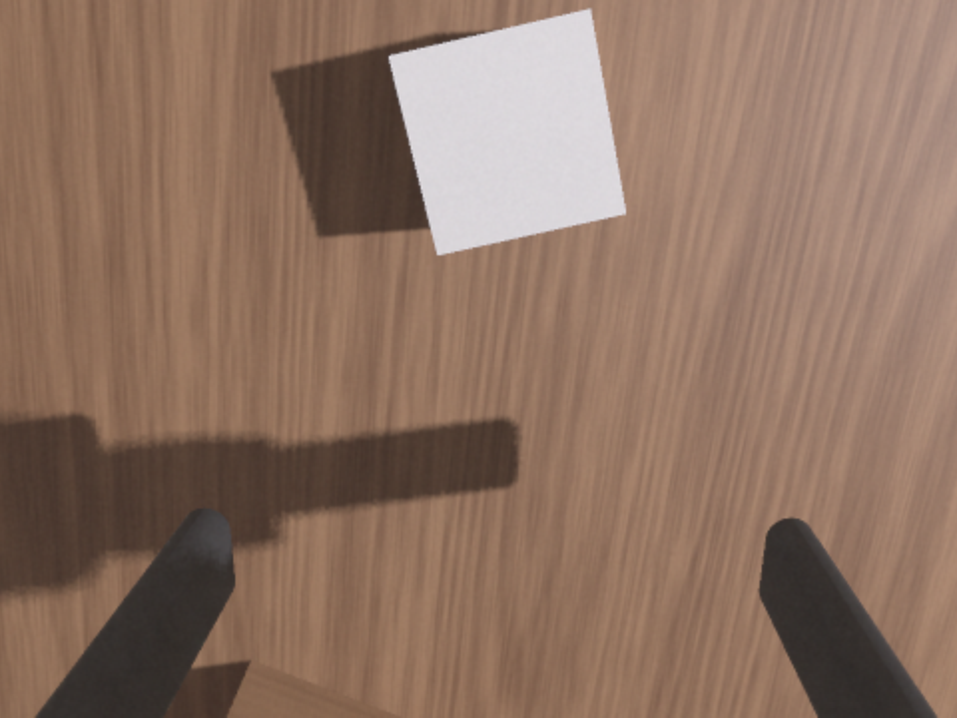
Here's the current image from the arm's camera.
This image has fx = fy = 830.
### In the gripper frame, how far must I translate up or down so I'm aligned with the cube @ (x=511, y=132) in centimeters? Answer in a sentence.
The up/down offset of the cube @ (x=511, y=132) from the tool axis, in the tool frame, is 6.7 cm up.

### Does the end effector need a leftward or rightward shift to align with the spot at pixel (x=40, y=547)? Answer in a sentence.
With the gripper as reference, the spot at pixel (x=40, y=547) sits to the left.

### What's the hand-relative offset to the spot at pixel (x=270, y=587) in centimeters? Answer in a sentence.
Expressed in the hand's own frame, the displacement to the spot at pixel (x=270, y=587) is 5.6 cm to the left, 4.2 cm down and 5.3 cm forward.

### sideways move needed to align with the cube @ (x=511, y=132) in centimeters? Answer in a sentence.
The left/right displacement of the cube @ (x=511, y=132) relative to the tool tip is 0.2 cm to the right.

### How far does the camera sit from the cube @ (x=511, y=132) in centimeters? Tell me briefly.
The camera depth at the cube @ (x=511, y=132) is 13.9 cm.

